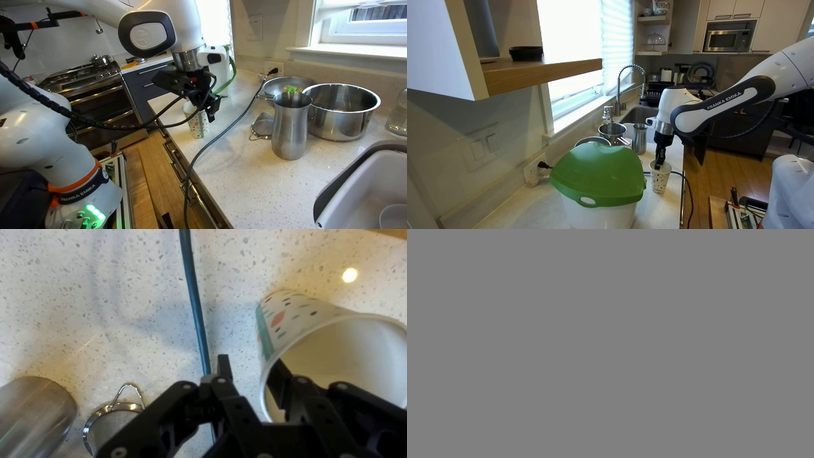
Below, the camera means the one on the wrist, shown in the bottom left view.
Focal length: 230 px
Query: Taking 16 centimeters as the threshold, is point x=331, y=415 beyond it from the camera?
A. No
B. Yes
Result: A
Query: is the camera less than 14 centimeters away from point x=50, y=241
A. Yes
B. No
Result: B
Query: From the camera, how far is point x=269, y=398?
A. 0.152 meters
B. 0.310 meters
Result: A
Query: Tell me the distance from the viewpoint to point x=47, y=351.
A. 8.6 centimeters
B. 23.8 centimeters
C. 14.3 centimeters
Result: B
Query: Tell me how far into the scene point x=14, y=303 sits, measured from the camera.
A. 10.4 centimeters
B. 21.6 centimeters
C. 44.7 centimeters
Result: B
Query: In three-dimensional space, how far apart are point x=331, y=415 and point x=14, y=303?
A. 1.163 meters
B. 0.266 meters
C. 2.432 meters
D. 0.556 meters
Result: B
